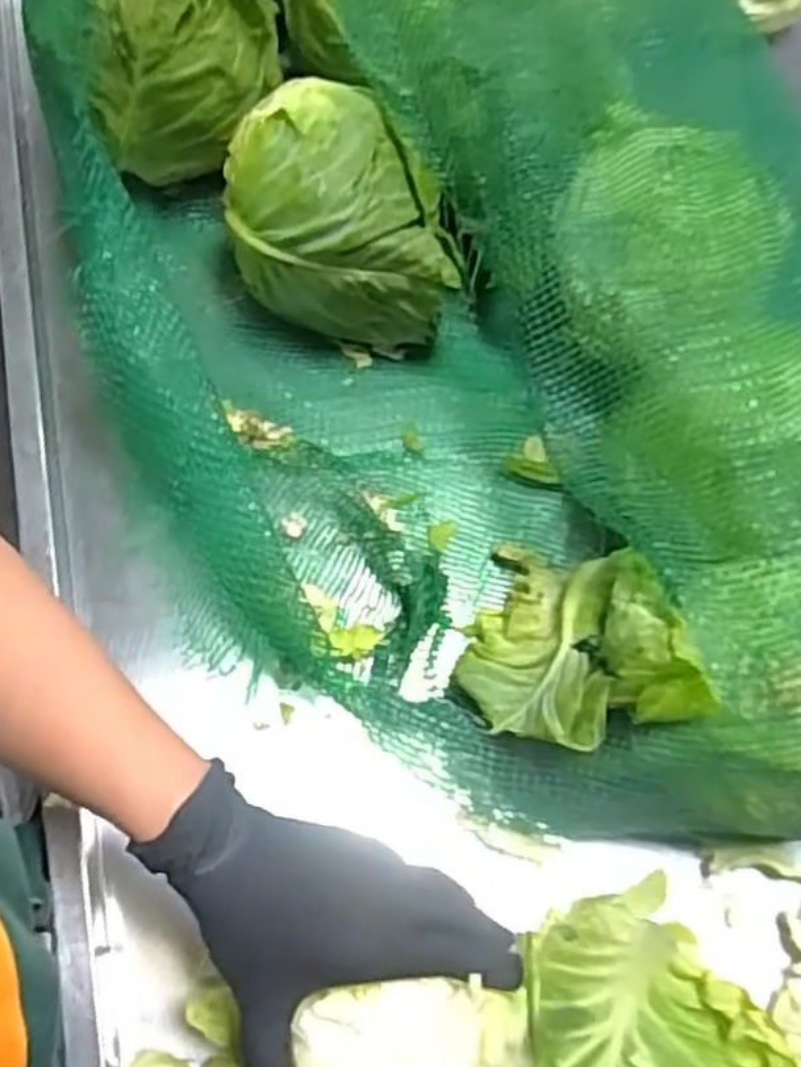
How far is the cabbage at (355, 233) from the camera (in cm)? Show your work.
Edges: (338, 81), (338, 345)
Real span ≈ 18.1 cm
Span in pixels = 345 - 81 = 264 px
Focal length ≈ 910 px
Depth = focal length * real span / span in pixels = 910 * 18.1 / 264 = 62.4 cm
